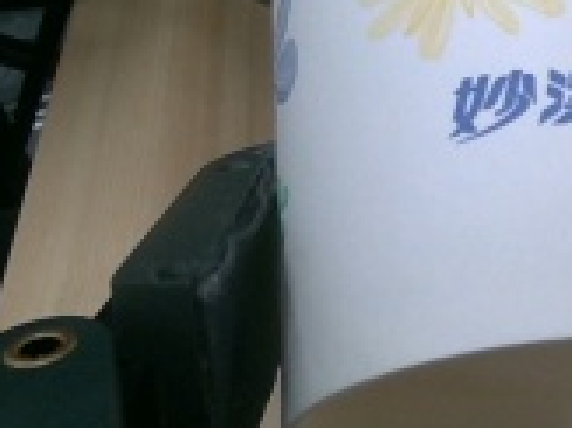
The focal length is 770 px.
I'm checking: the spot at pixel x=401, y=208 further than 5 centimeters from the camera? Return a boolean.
true
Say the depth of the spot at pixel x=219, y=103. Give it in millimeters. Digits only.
316
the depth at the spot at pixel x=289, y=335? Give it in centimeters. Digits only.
8.1
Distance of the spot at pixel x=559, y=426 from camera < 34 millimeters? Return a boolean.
false
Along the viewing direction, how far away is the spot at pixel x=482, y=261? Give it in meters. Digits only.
0.064
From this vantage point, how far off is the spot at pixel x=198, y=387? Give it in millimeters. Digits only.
73
